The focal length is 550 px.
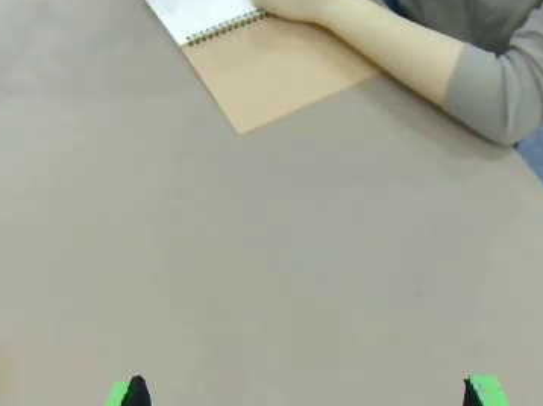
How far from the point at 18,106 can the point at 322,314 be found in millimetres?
396

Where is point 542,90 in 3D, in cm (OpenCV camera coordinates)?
(27.6, -12.0, 51.3)

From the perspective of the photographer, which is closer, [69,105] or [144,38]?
[69,105]

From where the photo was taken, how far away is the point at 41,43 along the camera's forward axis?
610 millimetres

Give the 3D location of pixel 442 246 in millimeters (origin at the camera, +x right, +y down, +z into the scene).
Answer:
(165, 41, 518)

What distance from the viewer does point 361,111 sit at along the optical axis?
58.4cm

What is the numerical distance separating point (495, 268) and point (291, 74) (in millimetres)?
300

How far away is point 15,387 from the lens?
1.428ft

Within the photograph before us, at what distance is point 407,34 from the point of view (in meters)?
0.568

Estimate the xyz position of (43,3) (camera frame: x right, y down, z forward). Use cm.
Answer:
(-29.7, -25.8, 64.1)

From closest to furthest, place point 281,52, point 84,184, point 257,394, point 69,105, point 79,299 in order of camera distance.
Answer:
point 257,394, point 79,299, point 84,184, point 69,105, point 281,52

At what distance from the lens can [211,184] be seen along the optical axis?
0.534 metres

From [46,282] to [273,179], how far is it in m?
0.239

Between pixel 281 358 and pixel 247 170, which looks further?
pixel 247 170

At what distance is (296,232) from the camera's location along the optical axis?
1.691 feet

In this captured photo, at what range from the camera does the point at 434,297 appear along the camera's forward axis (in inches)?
19.40

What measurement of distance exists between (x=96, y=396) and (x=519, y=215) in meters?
0.450

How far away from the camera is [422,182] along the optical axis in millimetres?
549

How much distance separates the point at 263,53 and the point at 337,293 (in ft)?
0.945

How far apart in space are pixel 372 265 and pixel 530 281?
0.541ft

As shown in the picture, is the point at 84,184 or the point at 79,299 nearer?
the point at 79,299

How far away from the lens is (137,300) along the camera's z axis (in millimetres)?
478

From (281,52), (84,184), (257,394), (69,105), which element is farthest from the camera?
(281,52)
